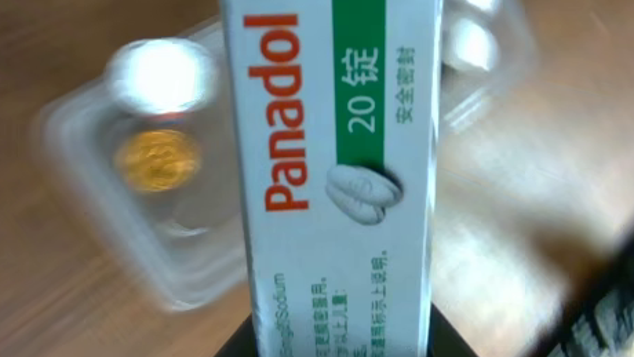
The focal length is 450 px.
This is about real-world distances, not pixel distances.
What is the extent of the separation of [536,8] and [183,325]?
464mm

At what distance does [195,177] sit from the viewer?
1.148 feet

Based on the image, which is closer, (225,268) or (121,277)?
(121,277)

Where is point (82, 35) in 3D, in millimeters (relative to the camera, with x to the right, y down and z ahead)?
(-163, -100, 318)

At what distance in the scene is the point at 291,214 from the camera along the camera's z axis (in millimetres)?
65

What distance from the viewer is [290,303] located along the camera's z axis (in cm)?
7.0

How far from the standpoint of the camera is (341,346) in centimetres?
7.3

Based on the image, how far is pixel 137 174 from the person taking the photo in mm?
287

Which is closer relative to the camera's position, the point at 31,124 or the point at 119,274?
the point at 31,124

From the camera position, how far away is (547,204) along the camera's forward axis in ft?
1.577

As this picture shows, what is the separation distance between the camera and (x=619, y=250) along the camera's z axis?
0.526m

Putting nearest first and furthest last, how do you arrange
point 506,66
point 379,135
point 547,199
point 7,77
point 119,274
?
point 379,135
point 7,77
point 119,274
point 506,66
point 547,199

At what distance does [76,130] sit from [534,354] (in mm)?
490

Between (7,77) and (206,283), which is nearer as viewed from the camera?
(7,77)

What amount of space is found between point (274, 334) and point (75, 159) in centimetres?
30.1

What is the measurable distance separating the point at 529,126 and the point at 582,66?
0.359 feet

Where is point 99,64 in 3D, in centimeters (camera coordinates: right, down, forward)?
(-15.3, -8.1, 32.3)

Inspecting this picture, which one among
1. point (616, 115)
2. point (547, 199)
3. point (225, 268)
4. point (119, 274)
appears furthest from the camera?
point (616, 115)

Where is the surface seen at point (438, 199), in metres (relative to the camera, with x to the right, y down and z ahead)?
(0.119, 0.020, 0.429)

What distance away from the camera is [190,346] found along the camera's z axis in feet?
1.173

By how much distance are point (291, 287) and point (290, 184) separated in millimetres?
17

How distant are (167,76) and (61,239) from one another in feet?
0.589

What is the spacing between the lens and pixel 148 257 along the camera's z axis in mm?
343
